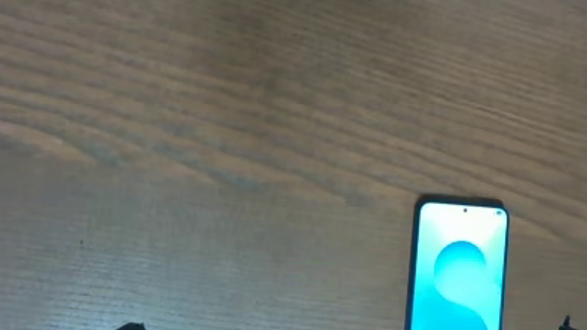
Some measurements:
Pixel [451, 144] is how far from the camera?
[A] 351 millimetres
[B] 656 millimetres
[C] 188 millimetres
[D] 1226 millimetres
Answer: [A]
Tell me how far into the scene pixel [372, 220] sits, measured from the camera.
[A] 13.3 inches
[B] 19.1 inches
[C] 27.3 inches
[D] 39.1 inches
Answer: [A]
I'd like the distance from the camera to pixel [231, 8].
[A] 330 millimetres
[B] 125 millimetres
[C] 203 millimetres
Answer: [A]
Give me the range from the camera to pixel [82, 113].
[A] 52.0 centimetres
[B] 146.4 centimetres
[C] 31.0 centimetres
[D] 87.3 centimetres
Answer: [C]
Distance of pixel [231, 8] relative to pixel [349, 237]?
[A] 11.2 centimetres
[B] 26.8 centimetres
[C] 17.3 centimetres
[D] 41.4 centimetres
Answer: [C]
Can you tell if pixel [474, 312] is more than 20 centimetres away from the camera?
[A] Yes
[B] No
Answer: [A]
